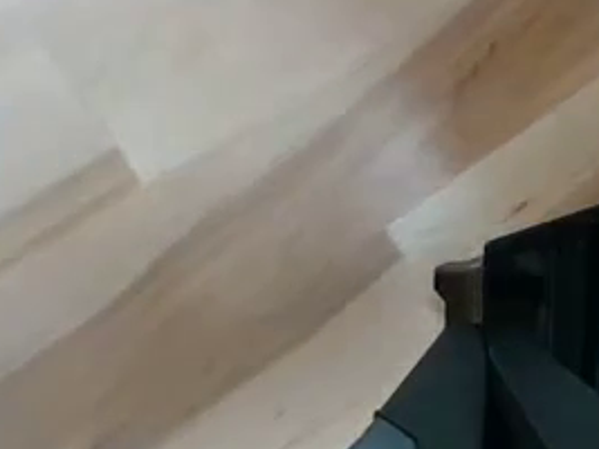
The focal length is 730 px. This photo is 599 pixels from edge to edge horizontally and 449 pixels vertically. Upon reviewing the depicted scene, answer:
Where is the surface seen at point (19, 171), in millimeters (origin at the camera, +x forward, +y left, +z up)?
(190, 67, 13)

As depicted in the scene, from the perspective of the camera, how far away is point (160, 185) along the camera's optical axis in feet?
0.646

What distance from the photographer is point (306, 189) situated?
0.205 m

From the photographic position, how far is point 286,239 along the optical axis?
0.203 m

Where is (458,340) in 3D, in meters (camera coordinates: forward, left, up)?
(0.097, -0.022, -0.016)

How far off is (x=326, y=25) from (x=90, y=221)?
83 millimetres

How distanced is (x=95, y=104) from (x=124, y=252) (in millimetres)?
38

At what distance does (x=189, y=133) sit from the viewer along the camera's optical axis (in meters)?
0.200

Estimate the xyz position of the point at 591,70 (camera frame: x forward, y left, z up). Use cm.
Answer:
(22.9, -9.6, 5.1)

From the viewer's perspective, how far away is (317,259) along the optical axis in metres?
0.204

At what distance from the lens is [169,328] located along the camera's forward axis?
19.4 cm

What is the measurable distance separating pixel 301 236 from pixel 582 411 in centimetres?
13.5

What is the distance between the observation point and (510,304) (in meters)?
0.109

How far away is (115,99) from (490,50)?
110 mm

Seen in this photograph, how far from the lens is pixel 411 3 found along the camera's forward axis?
0.216 meters

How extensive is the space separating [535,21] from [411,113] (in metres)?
0.054

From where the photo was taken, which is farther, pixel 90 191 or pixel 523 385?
pixel 90 191

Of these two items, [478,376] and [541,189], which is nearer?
[478,376]

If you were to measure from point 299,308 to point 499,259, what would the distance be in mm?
100

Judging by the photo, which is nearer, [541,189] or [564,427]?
[564,427]

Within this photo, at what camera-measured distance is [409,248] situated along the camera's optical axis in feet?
0.690
